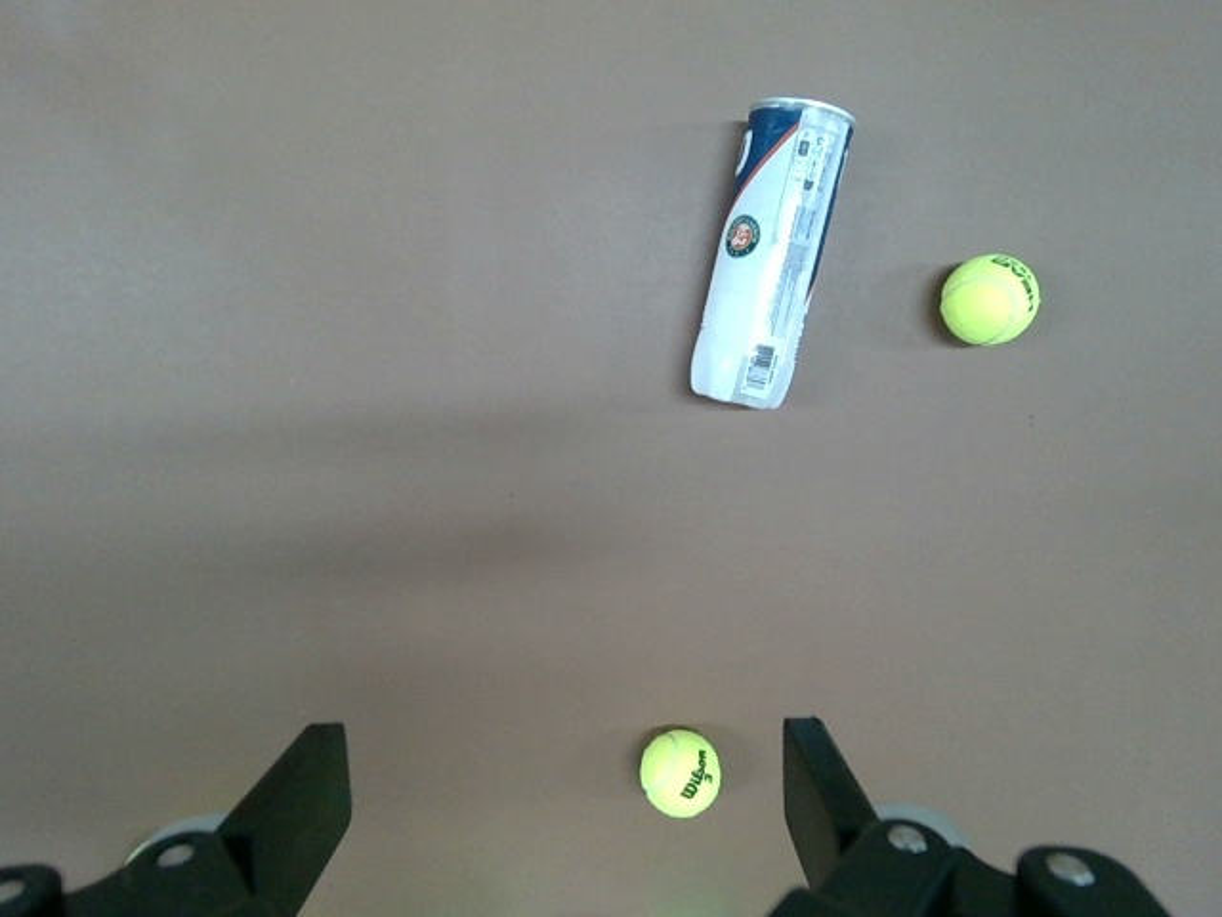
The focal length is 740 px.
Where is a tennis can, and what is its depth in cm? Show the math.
Position in the image: (774, 255)
Edge pixels: (732, 403), (807, 99)
Size in the image = √((807 − 732)² + (403 − 99)²) = 313 px
Real size ≈ 21.2 cm
Distance from the camera = focal length × real size ÷ size in the image = 740 × 21.2 ÷ 313 = 50.1 cm
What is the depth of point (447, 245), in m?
0.576
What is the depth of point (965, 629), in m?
0.641
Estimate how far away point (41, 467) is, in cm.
60.6
